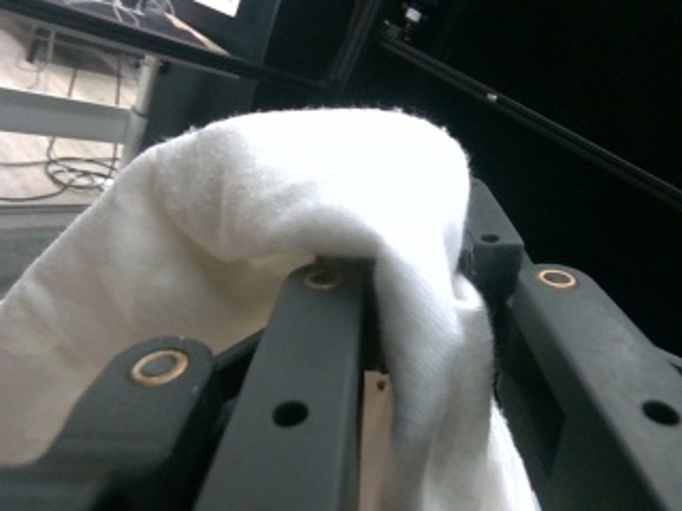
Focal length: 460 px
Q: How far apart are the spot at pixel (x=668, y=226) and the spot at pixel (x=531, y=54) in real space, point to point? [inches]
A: 22.0 inches.
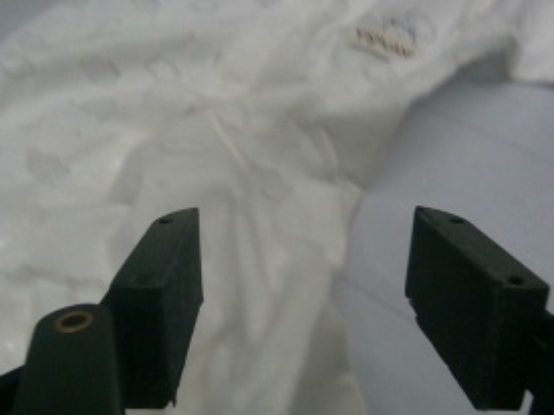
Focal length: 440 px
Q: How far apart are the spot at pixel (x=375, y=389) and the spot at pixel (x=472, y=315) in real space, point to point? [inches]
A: 3.1 inches.
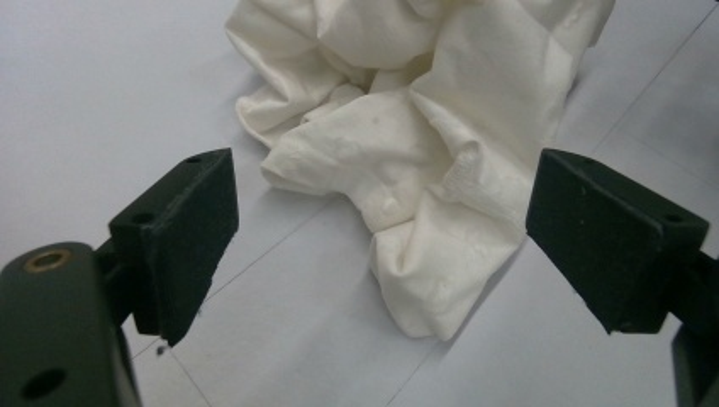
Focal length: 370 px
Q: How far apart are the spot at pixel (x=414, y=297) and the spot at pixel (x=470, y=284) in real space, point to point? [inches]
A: 1.2 inches.
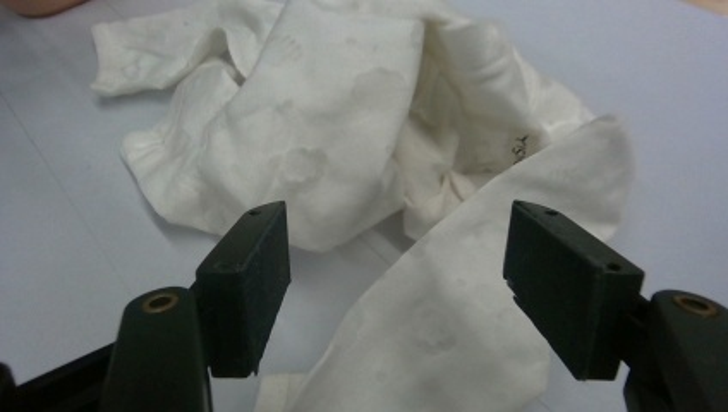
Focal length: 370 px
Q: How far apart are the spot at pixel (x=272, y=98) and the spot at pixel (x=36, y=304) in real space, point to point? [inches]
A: 5.6 inches.
